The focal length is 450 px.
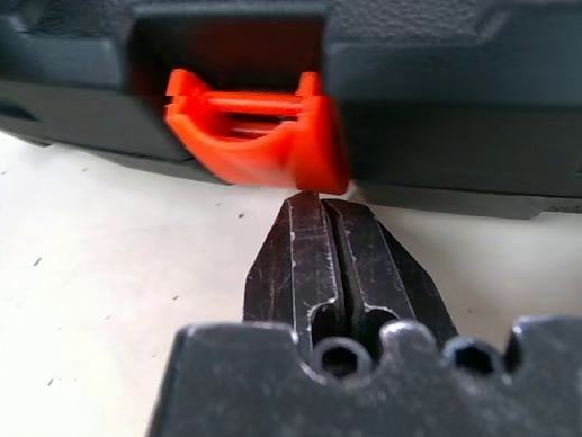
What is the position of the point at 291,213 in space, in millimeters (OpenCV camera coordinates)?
(0, -1, 83)

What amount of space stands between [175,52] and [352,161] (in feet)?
0.112

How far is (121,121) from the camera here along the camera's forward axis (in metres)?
0.078

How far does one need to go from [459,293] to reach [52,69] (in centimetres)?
8.8

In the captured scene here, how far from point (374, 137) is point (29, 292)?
0.356 feet

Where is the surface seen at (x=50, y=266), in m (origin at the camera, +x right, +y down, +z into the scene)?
(-0.069, 0.014, 0.125)

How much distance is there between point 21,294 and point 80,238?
2.2 cm

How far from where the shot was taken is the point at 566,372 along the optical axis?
0.047m

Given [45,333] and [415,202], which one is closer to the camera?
[415,202]

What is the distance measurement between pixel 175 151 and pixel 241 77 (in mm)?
24

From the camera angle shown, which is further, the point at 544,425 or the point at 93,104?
the point at 93,104

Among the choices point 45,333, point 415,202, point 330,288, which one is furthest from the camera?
point 45,333

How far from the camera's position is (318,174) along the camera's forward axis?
78 millimetres

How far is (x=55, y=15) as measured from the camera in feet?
0.219

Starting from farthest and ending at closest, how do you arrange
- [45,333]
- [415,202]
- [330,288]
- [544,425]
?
[45,333] → [415,202] → [330,288] → [544,425]

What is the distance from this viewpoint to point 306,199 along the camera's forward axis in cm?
8.6

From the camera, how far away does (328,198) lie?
0.297 ft

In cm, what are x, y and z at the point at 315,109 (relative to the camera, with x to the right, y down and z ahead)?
(0.4, -1.6, 6.4)

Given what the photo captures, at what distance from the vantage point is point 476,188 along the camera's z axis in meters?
0.076

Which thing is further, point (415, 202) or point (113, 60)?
point (415, 202)

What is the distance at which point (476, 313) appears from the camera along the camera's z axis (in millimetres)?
91

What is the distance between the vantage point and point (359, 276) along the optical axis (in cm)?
6.7
